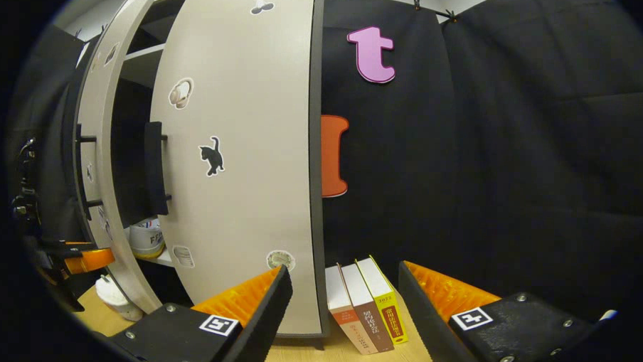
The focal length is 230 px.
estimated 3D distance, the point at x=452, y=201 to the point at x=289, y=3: 91.6 centimetres.
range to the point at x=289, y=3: 24.7 centimetres.
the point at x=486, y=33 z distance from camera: 54.1 centimetres.
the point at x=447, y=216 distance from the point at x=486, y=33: 91.0 centimetres.
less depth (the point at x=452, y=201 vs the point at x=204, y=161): The point at x=204, y=161.
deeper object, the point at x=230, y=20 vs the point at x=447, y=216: The point at x=447, y=216.
